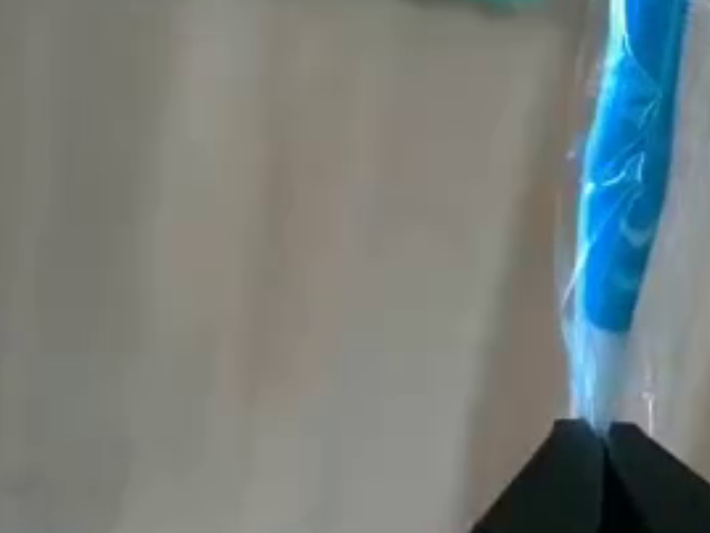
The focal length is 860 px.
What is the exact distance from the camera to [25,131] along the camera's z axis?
26.8 centimetres

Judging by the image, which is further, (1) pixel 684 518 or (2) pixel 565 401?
(2) pixel 565 401

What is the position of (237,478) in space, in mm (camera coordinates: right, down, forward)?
(-36, 67, 278)

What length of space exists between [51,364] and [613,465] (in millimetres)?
226

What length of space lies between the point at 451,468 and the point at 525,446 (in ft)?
0.080

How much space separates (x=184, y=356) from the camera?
273 mm

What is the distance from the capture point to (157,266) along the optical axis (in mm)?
269

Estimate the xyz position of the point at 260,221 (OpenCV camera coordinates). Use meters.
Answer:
(-0.026, -0.013, 0.262)

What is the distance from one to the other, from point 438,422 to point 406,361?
2.2 cm

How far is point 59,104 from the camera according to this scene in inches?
10.42

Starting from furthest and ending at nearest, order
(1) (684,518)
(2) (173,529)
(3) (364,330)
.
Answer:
(2) (173,529) → (3) (364,330) → (1) (684,518)

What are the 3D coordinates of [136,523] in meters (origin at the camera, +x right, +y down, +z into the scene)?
(-0.068, 0.082, 0.285)

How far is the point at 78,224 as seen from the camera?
270mm

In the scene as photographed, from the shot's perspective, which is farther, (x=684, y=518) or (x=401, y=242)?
(x=401, y=242)

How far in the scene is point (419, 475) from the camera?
268 millimetres

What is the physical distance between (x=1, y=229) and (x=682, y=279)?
0.659 feet

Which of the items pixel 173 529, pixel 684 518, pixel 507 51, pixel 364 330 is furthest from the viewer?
pixel 173 529

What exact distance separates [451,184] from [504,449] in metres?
0.084

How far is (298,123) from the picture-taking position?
0.837ft

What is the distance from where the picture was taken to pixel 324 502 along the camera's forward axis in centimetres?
27.5

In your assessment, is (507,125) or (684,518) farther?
(507,125)

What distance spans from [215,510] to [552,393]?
0.113 metres

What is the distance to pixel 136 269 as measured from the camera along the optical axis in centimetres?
27.0
